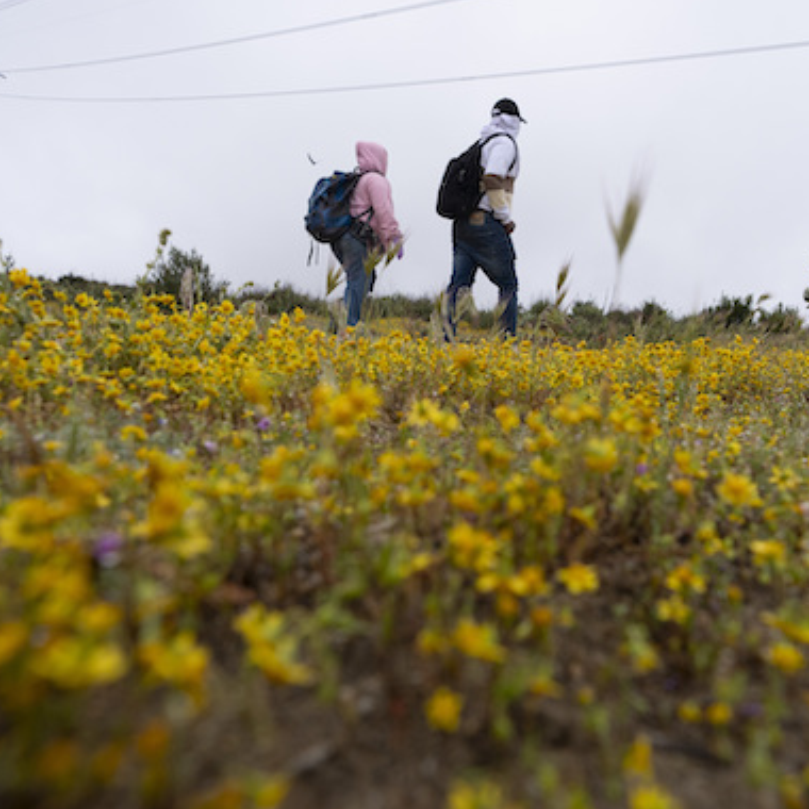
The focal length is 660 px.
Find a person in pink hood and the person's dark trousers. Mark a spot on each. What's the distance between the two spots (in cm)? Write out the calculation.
Person in pink hood: at (369, 228), depth ≈ 484.1 cm
Person's dark trousers: at (490, 260), depth ≈ 476.5 cm
Difference in the image plane ≈ 92.4 cm
Depth difference = 484.1 - 476.5 = 7.6 cm
Total distance = √(difference in the image plane² + depth difference²) = √(92.4² + 7.6²) = 92.7 cm
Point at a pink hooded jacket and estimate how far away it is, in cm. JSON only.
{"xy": [375, 196], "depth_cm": 476.0}
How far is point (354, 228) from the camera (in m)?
4.851
